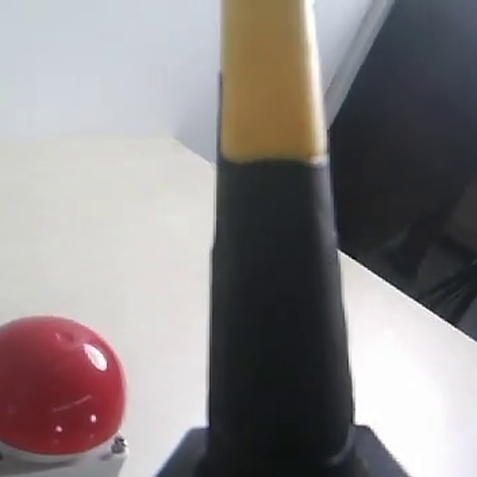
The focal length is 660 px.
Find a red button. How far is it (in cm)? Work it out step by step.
Position in the image: (39, 384)
Edge pixels: (40, 316), (40, 453)
Apparent size = 453 − 316 = 137 px
Actual size ≈ 7.4 cm
Distance from the camera = focal length × actual size ÷ apparent size = 660 × 7.4 ÷ 137 = 35.6 cm
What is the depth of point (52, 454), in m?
0.346
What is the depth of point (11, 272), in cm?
53.4
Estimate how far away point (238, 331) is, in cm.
8.1
